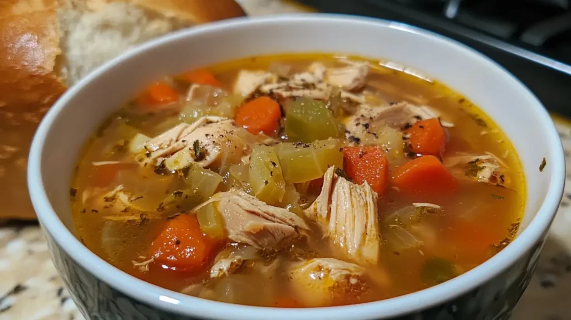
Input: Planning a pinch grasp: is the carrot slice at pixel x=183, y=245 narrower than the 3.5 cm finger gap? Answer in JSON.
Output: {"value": true}
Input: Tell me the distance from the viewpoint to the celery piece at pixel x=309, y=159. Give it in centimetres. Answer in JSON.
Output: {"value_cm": 25.9}
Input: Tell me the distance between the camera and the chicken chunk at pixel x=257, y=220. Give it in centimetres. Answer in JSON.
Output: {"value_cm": 24.1}
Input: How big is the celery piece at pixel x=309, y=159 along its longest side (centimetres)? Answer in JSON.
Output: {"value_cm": 2.0}
